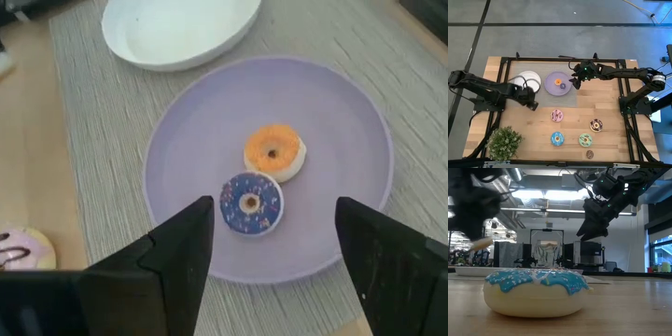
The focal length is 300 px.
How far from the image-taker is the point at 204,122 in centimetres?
28.8

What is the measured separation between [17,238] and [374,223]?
0.28m

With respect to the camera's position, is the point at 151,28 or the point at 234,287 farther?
the point at 151,28

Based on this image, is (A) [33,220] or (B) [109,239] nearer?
(B) [109,239]

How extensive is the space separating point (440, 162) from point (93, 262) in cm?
29.7

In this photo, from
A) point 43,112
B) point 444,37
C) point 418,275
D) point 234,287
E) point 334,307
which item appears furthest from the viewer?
point 43,112

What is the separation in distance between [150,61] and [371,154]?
248 mm

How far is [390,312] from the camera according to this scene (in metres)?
0.07

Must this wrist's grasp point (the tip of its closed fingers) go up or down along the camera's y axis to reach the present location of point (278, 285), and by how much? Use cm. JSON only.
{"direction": "down", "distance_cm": 6.7}

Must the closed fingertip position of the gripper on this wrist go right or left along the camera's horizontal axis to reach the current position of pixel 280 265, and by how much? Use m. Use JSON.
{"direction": "right", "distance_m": 0.022}

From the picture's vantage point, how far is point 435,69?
0.858 feet

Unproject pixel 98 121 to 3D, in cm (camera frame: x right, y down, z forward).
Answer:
(-13.5, -5.0, 33.7)

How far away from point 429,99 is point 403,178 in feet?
0.27

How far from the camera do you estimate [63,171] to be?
319 millimetres

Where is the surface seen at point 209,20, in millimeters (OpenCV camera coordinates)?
(-16, -171, 355)

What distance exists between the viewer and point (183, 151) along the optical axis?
0.28 metres

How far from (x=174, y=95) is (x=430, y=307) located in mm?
302

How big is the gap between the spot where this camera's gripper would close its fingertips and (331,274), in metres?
0.14

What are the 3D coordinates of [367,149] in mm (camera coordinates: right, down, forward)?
(113, -14, 231)

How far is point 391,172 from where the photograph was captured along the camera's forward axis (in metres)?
0.21

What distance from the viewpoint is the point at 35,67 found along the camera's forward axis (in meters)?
0.41

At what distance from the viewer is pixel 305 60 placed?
27.1cm

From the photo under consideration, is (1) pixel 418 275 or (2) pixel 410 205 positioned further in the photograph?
(2) pixel 410 205

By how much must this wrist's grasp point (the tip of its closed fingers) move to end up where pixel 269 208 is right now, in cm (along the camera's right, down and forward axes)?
(1.6, 1.1, 11.3)

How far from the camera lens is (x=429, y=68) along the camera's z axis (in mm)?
264

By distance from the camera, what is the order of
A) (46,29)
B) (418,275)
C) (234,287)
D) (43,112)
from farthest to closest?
(46,29), (43,112), (234,287), (418,275)

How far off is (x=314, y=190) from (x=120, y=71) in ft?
0.87
